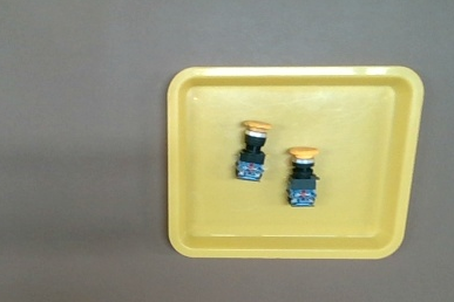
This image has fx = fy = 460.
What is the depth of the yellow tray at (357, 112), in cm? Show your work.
Actual span ≈ 33.3 cm
Edges: (169, 162), (413, 162)
Apparent span = 413 − 169 = 244 px
Distance from the camera = focal length × actual span ÷ apparent span = 460 × 33.3 ÷ 244 = 62.8 cm
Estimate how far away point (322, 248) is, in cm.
65.6
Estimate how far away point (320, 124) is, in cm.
62.9
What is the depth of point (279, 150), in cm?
64.2
